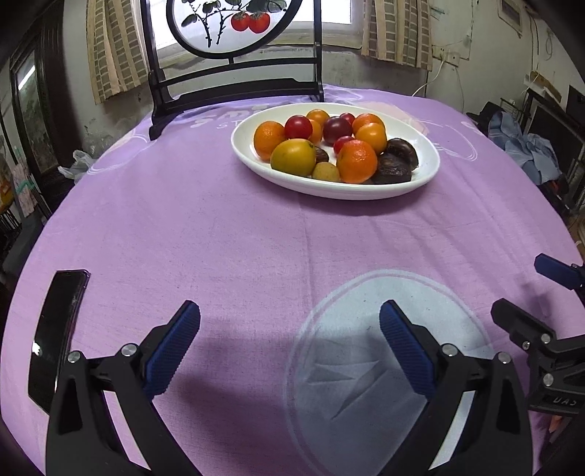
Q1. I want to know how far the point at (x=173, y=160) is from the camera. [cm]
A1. 27.9cm

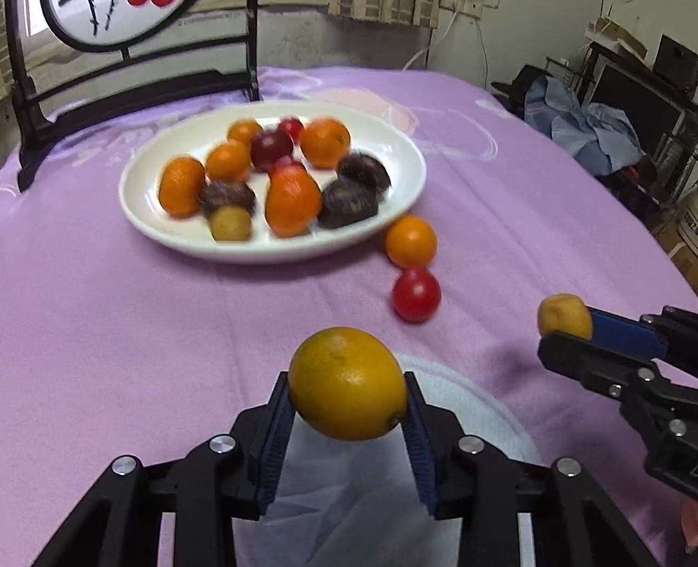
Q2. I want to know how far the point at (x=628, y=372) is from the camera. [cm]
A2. 9.1cm

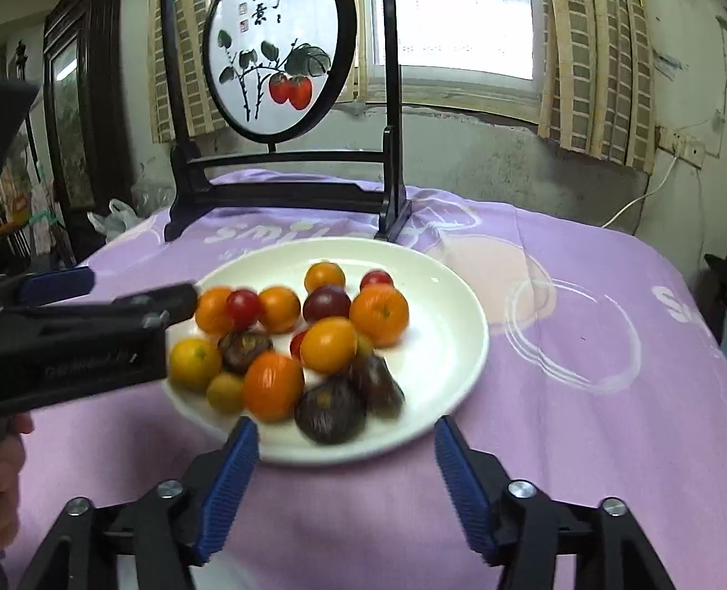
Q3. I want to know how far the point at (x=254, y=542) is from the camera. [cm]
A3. 14.4cm

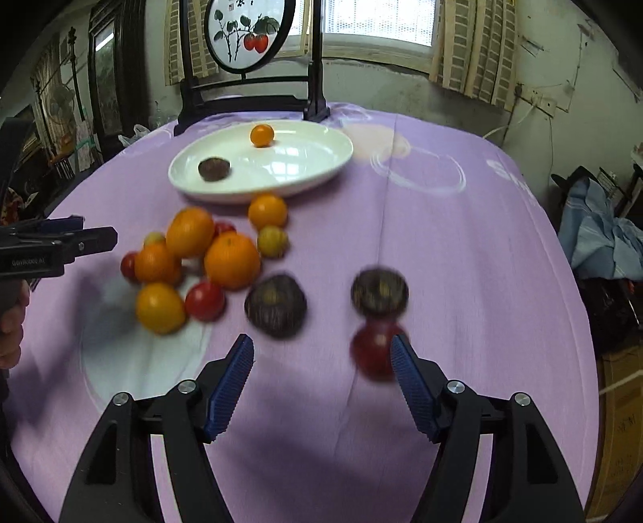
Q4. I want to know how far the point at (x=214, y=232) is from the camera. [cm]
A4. 18.7cm

